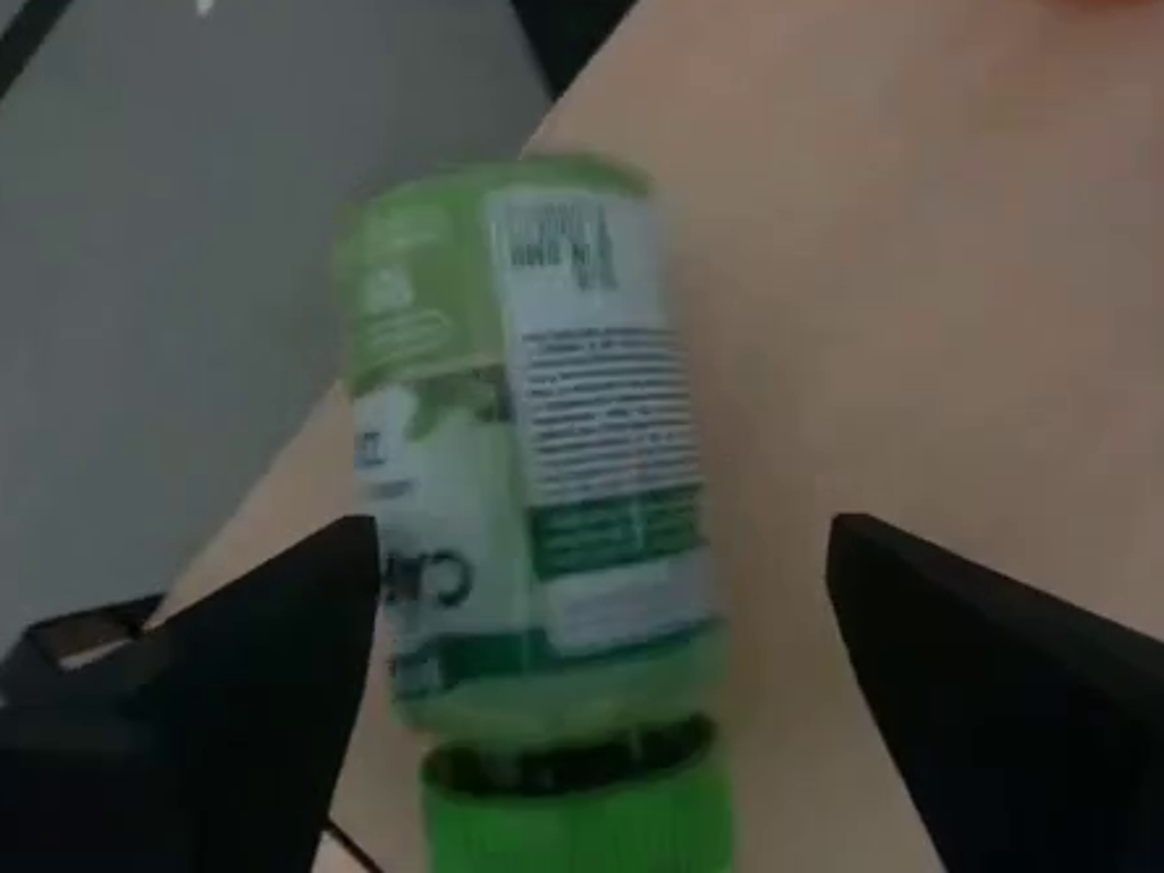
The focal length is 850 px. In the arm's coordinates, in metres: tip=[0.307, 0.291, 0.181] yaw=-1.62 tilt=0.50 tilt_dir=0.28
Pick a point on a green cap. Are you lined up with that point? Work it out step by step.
Green cap: pixel (617, 806)
Spot straight below the gripper: (607, 557)
Offset right in the image ≈ 0.001 m
Offset up in the image ≈ -0.028 m
Image right, in the arm's axes = (cos(yaw), sin(yaw)) = (cos(-1.62), sin(-1.62)) = (-0.049, -0.999)
Image up, in the arm's axes = (-sin(yaw), cos(yaw)) = (0.999, -0.049)
Move = offset right × image right + offset up × image up = 0.001 × (-0.049, -0.999) + (-0.028) × (0.999, -0.049) = (-0.028, 0.000) m
Target = tip + move = (0.307, 0.291) + (-0.028, 0.000) = (0.279, 0.291) m
Length of the move = √((-0.028)² + 0.000²) = 0.028 m
Lined up (within 0.02 m)? 0.028 ≥ 0.02, so no
